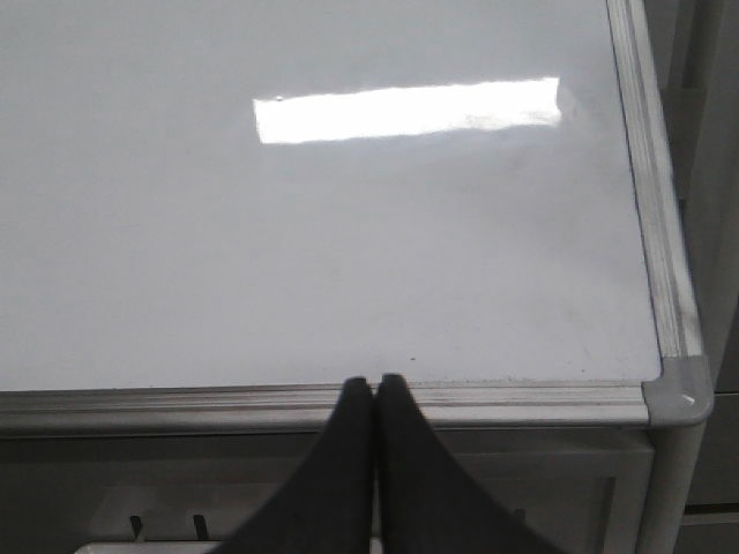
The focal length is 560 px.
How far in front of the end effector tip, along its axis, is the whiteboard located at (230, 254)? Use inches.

Approx. 6.9 inches.

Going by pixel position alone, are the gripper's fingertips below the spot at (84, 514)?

No.

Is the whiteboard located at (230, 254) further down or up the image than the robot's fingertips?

In the image, the whiteboard located at (230, 254) appears further up.

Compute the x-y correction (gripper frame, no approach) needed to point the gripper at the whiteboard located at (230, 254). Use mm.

Move 72 millimetres left and 26 millimetres down.

